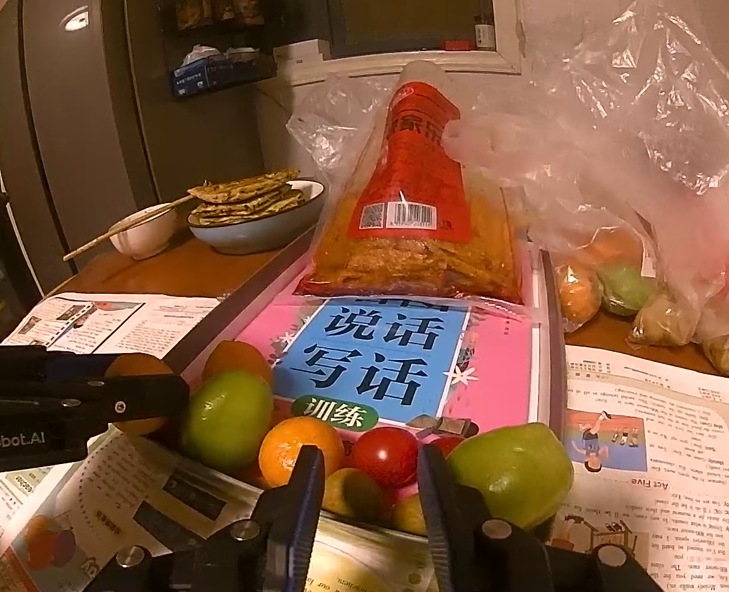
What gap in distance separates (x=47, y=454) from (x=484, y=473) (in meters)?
0.137

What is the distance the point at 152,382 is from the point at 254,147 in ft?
4.418

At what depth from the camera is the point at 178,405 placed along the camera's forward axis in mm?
156

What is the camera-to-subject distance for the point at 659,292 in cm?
24.3

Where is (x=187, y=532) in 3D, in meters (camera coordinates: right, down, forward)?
(-0.092, 0.115, 0.153)

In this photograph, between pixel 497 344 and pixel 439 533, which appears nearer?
pixel 439 533

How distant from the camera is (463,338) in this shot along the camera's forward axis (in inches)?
9.98

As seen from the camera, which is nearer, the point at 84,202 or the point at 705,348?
the point at 705,348

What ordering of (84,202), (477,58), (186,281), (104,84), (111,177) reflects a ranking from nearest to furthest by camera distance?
(186,281)
(104,84)
(111,177)
(84,202)
(477,58)

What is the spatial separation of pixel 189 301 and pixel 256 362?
204mm

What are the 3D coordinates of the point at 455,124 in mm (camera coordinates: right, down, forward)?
(77, -151, 307)

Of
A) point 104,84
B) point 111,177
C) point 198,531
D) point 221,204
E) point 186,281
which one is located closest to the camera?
point 198,531

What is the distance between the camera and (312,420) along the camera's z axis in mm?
166

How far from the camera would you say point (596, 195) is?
9.42 inches

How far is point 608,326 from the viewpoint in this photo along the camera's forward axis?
0.263m

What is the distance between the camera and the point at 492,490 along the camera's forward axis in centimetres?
10.1

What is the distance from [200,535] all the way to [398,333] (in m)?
0.179

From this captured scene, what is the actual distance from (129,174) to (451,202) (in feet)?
2.835

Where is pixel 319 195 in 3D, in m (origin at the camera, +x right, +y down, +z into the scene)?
(-0.055, -0.124, 0.464)

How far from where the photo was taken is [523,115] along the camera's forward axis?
27.2 centimetres

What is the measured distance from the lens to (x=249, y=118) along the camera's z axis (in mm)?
1260

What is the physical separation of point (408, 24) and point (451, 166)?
3.765 feet

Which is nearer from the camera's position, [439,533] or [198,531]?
[439,533]
